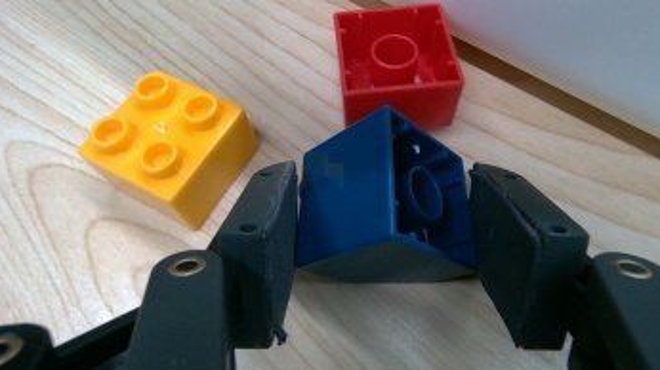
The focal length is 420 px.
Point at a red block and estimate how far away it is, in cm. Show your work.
Pixel: (399, 67)
Edges: (341, 75), (459, 63)
Span in the image = sqrt((459 - 341)**2 + (75 - 63)**2) = 119 px
Physical span ~ 3.1 cm
Depth = focal length * physical span / span in the image = 420 * 3.1 / 119 = 10.9 cm
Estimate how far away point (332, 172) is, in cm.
8.8
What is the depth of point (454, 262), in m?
0.082
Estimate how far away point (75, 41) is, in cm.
15.3
